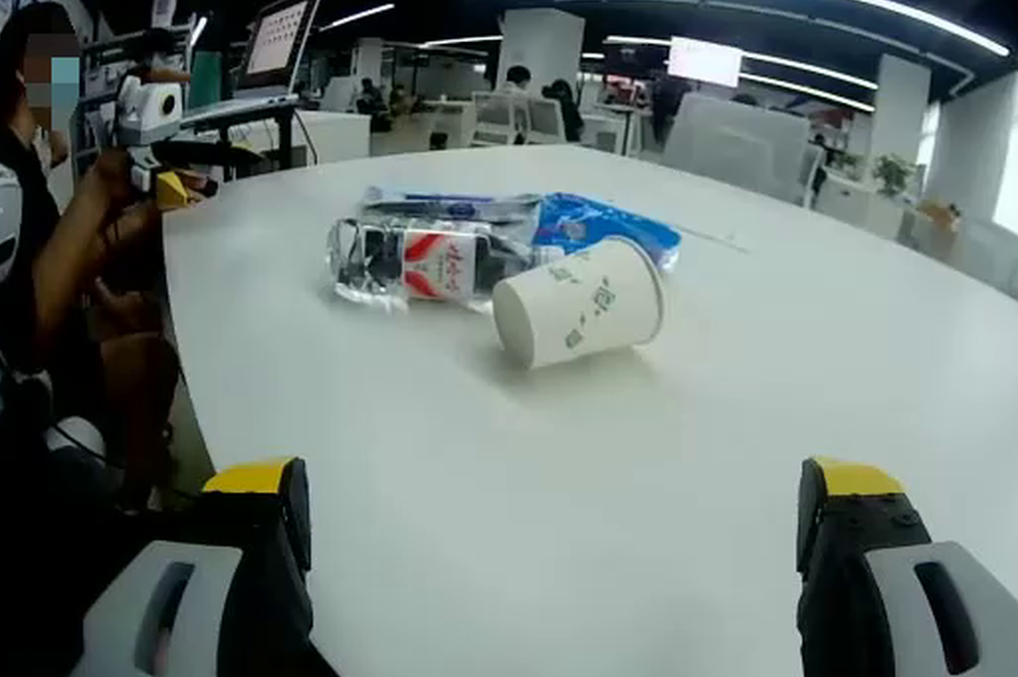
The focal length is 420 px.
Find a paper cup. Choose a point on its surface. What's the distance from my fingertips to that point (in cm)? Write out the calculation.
Where the fingertips would meet: at (580, 450), depth ~ 12.8 cm
Paper cup: at (593, 301), depth ~ 22.7 cm
Ahead = object depth - fingertip depth = 22.7 - 12.8 = 9.9 cm
Right of the fingertips ~ 1.4 cm
Down from the fingertips ~ -4.3 cm
Straight-line distance = sqrt(ahead**2 + right**2 + down**2) = sqrt(9.9**2 + 1.4**2 + (-4.3)**2) = 10.9 cm
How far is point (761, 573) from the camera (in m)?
0.126
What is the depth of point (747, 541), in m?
0.142
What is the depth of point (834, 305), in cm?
38.4
